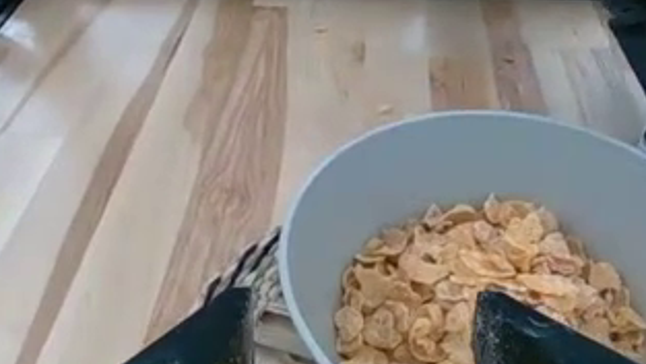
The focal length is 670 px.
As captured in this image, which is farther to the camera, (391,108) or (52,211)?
(391,108)

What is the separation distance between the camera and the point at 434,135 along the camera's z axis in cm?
30.8

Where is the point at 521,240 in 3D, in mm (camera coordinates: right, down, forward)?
(84, 25, 286)

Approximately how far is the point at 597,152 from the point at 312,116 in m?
0.190

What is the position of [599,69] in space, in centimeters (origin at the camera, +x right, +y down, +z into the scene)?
(19.4, -7.9, 47.8)

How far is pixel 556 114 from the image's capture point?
1.431 feet

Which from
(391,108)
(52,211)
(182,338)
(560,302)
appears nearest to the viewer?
(182,338)

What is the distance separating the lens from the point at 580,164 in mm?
303

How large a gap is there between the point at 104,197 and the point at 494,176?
0.213 m

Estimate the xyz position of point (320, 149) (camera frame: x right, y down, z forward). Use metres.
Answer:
(-0.002, -0.019, 0.409)

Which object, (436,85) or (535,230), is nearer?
(535,230)

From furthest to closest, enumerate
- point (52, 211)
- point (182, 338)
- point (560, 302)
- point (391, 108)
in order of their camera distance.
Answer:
point (391, 108) → point (52, 211) → point (560, 302) → point (182, 338)

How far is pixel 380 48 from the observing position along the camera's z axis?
1.651 ft

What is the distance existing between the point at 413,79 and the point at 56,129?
241 millimetres

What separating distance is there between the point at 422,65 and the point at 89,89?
9.22 inches

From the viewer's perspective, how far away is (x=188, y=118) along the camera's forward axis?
43.5 centimetres

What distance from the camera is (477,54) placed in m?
0.494

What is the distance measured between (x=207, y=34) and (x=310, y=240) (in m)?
0.300

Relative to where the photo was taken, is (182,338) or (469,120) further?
(469,120)

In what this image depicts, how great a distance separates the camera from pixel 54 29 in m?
0.530

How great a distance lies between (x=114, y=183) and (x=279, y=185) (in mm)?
96

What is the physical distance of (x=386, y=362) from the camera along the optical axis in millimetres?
265

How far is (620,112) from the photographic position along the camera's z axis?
0.438 m
